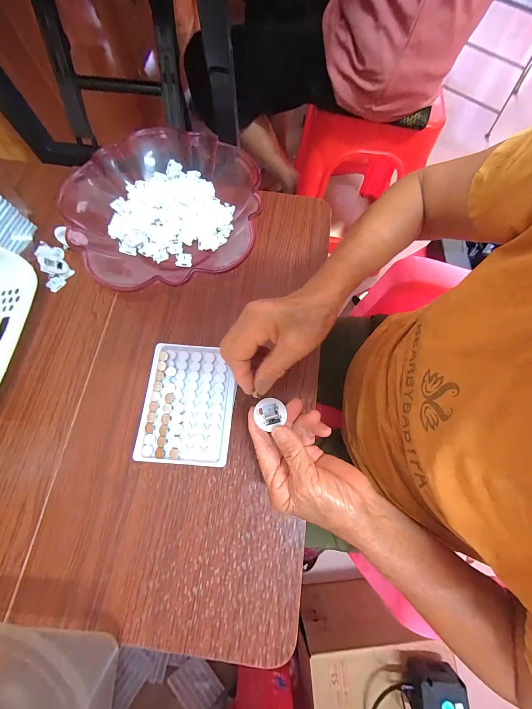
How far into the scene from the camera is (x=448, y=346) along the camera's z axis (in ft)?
0.759

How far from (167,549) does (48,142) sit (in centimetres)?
68.6

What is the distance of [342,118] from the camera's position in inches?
22.23

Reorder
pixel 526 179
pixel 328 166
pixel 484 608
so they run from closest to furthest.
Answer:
pixel 526 179 < pixel 484 608 < pixel 328 166

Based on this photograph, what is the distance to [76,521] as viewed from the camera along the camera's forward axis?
28.0cm

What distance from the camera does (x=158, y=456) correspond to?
266mm

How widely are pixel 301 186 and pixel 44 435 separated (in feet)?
2.802

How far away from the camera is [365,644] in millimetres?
496

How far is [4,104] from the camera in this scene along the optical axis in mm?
402

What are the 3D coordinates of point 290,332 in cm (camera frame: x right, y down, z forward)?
(2.1, -1.8, 21.1)

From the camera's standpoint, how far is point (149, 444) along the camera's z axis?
0.267 metres

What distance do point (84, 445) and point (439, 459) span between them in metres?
0.374

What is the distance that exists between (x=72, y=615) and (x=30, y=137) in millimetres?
709

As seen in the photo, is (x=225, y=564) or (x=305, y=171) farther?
(x=305, y=171)

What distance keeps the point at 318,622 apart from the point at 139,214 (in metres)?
0.872

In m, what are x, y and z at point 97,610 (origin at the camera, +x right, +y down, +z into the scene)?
(-0.170, 0.259, 0.255)

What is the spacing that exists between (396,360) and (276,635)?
317mm

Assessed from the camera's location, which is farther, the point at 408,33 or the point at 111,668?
the point at 408,33

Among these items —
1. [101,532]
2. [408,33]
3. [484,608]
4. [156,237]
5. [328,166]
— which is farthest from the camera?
[328,166]

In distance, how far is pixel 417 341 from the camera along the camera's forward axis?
0.275 m

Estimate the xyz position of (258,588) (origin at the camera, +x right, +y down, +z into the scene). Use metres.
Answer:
(-0.007, 0.244, 0.262)

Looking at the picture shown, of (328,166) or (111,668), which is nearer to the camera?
(111,668)

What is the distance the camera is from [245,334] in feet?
0.683
